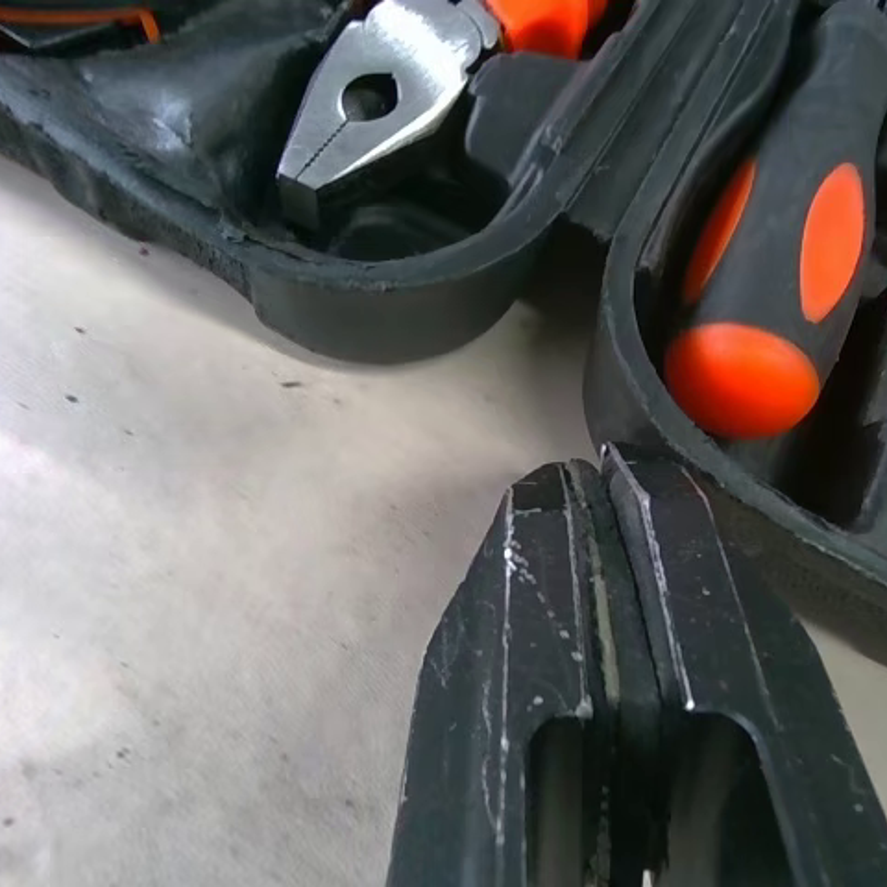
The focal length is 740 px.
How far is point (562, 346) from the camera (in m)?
0.125
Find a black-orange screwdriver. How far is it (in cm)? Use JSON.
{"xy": [771, 294], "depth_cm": 10.0}
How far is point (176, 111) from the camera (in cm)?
9.9
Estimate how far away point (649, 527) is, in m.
0.073
